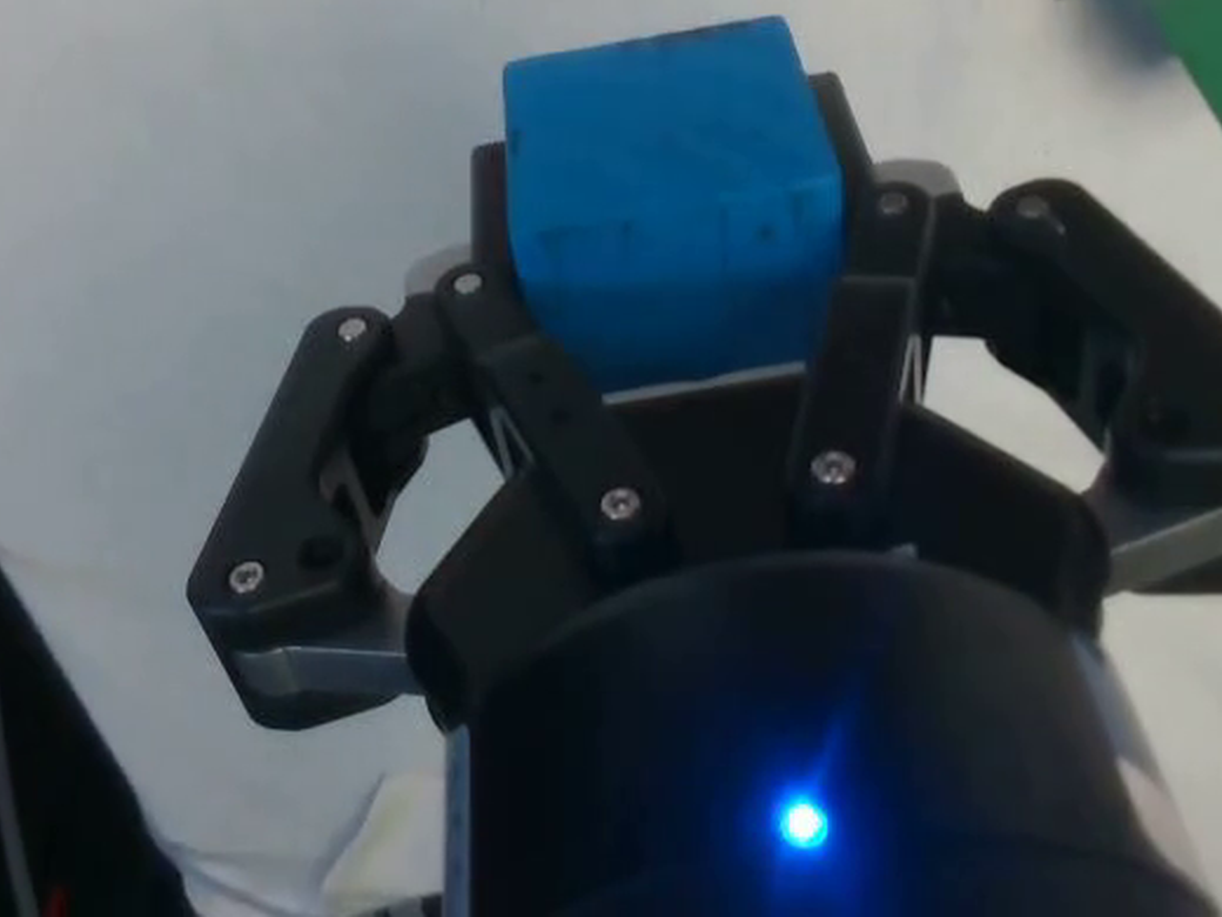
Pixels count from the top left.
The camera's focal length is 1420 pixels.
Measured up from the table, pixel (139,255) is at 0.0 inches.
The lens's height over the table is 15.5 inches.
